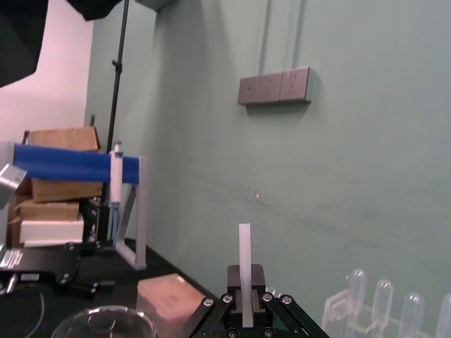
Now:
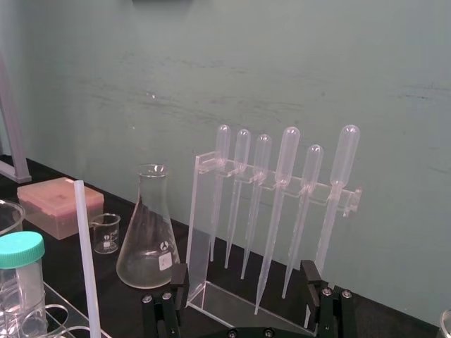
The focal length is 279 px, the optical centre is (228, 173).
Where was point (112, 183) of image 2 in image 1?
[207, 273]
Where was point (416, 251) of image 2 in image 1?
out of view
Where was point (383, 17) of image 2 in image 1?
out of view
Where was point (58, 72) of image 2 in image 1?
[177, 167]
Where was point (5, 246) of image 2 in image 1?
out of view
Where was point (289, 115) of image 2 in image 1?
[409, 231]
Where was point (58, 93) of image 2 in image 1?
[173, 184]
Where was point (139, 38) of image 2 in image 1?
[249, 144]
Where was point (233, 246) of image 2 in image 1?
out of view
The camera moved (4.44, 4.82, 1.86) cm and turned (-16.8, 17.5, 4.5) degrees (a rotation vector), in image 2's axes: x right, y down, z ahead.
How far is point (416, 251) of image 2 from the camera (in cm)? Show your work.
Match in image 1: out of view, so can't triangulate
Depth by eye ≈ 56.7 cm
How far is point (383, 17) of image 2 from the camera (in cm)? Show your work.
Match in image 1: out of view, so can't triangulate
Depth by eye ≈ 51.7 cm
